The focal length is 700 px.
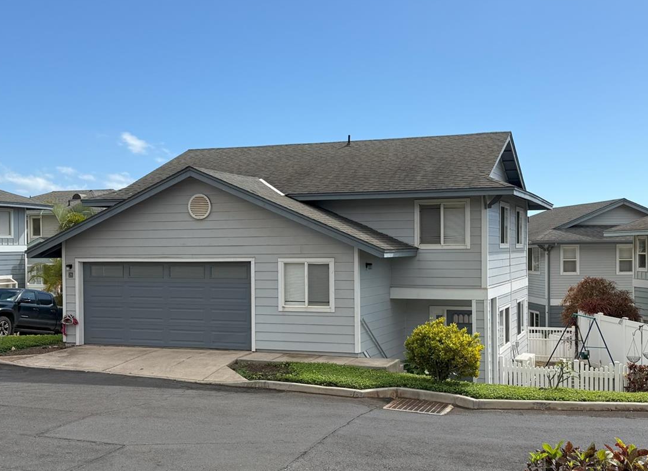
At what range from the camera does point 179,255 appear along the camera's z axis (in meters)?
18.6

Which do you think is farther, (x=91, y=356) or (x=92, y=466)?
(x=91, y=356)

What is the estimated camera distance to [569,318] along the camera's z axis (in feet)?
94.4

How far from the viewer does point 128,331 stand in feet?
62.7

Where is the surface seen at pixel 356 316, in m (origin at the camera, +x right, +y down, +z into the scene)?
(0.80, 1.99, 17.29)

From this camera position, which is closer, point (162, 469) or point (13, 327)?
point (162, 469)

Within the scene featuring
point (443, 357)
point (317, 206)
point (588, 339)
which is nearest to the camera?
point (443, 357)

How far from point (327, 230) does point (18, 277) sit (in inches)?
886

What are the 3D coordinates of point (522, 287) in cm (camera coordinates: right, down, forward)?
(707, 185, 2523)

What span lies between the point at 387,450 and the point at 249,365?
675 centimetres

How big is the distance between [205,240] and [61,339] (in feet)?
17.9

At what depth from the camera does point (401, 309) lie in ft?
67.8

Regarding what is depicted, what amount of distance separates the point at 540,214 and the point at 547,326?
12.7 meters

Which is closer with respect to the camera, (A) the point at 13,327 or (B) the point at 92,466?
(B) the point at 92,466

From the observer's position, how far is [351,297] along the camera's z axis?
57.0ft

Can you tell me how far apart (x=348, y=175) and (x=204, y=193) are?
4980 millimetres

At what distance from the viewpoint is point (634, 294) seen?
2864cm

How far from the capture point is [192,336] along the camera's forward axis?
18580 millimetres

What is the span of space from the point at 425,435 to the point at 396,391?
3258 mm

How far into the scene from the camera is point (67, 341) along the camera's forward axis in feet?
64.0

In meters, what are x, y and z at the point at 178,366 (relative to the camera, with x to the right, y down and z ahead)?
(-3.38, 3.04, 16.19)

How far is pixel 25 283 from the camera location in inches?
1344

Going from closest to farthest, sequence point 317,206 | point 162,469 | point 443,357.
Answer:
point 162,469
point 443,357
point 317,206
